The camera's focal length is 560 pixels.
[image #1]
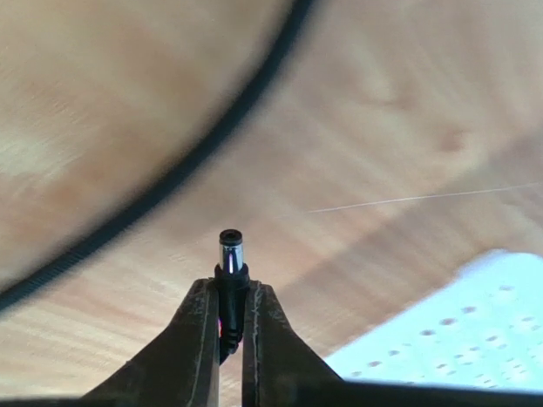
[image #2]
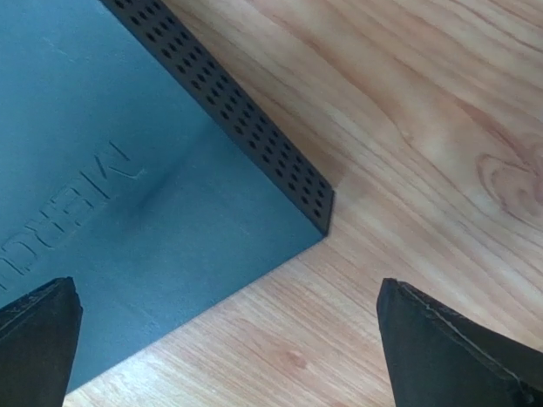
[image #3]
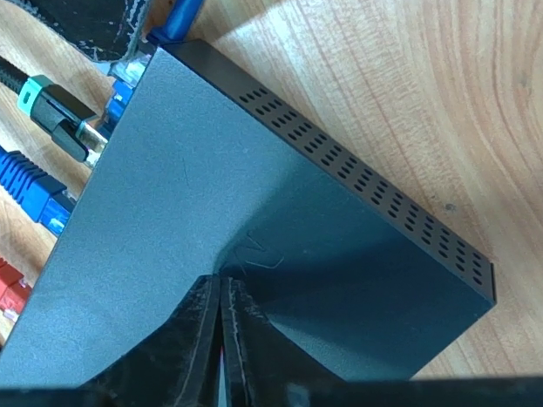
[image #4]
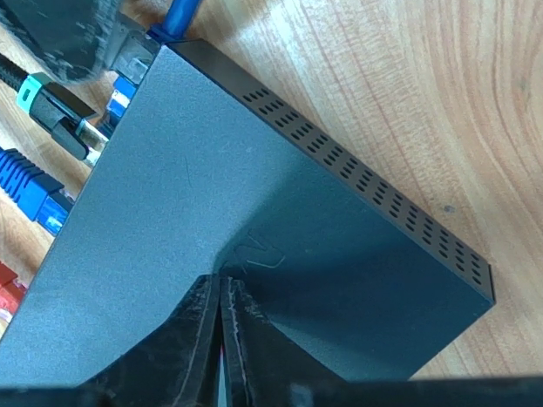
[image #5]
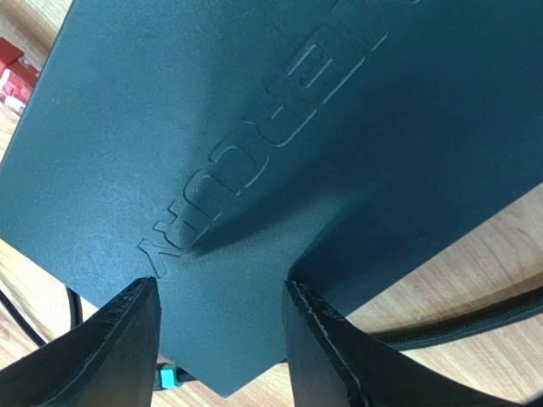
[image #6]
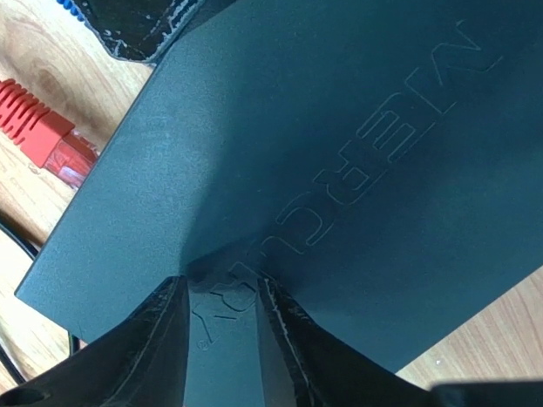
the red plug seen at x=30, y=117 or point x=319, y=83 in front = point x=319, y=83
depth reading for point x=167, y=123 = 13.2 cm
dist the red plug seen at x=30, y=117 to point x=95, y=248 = 4.0 cm
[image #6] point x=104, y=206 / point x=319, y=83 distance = 6.5 cm
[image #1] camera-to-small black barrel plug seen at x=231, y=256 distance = 12.8 cm
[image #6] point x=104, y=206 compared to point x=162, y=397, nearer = point x=162, y=397
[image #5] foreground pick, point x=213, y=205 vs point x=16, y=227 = point x=213, y=205
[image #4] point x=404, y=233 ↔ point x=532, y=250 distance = 4.2 cm
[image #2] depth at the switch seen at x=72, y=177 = 15.0 cm
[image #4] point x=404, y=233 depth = 13.2 cm
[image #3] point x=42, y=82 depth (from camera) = 16.3 cm
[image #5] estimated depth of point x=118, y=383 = 9.5 cm
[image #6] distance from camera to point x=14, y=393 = 7.3 cm
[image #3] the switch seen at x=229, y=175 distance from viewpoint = 13.8 cm
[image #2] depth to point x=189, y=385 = 22.5 cm
